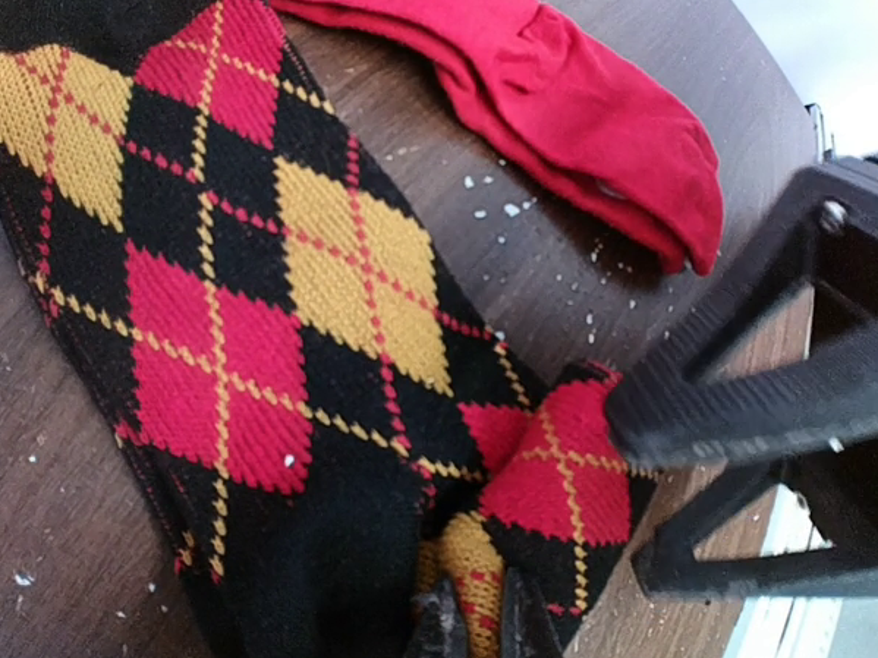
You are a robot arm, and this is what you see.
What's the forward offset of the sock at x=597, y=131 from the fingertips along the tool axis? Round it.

0.11 meters

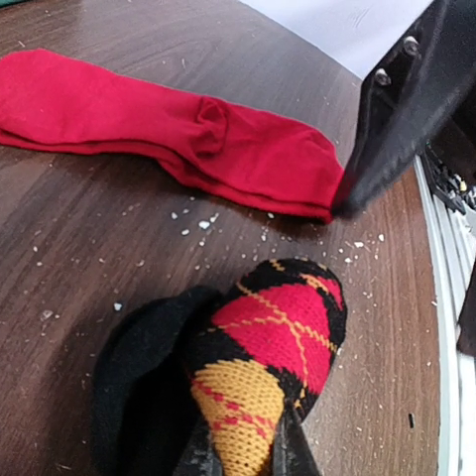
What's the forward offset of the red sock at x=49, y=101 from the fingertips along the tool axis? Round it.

0.10 meters

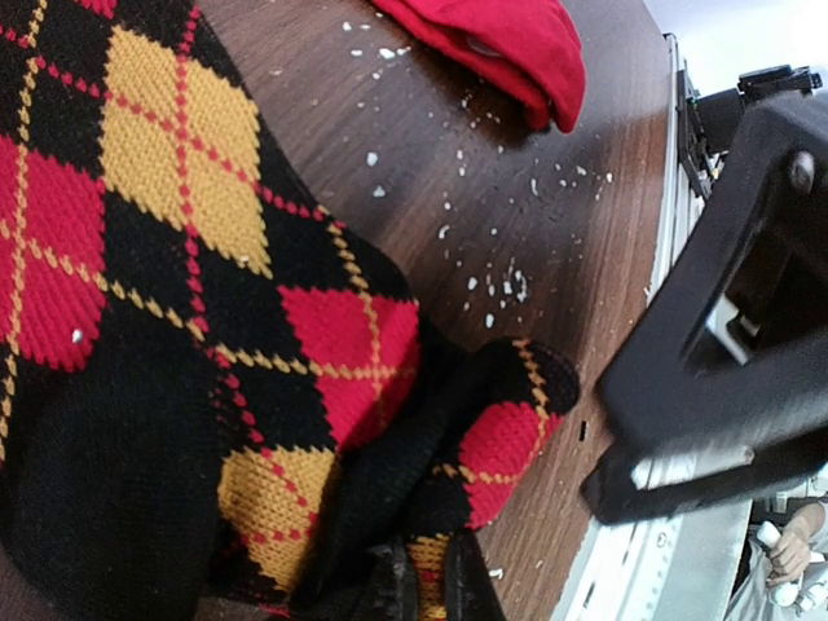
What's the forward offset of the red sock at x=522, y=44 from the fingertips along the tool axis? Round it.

0.10 meters

